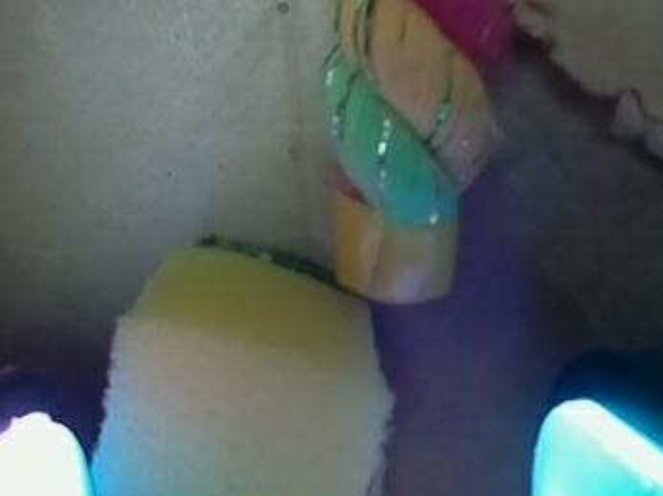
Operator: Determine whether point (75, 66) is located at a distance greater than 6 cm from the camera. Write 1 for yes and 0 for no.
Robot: 1
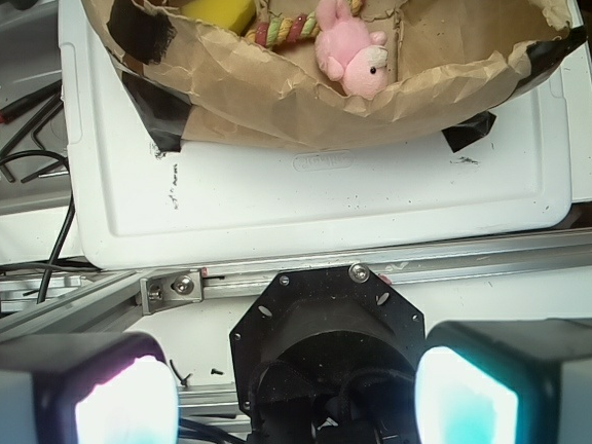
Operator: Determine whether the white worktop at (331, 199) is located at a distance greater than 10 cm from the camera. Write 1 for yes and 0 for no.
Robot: 1
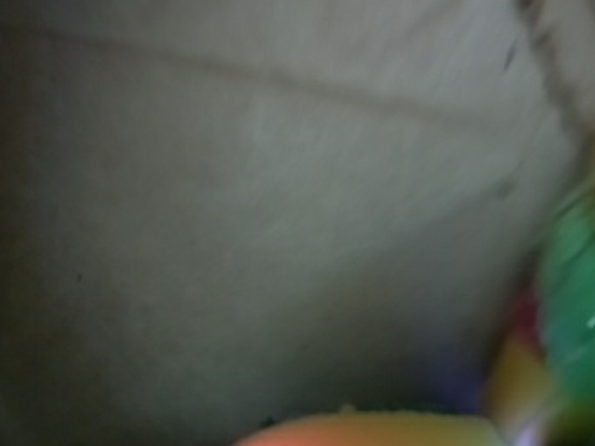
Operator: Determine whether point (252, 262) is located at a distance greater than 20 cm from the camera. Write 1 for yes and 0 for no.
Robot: 0
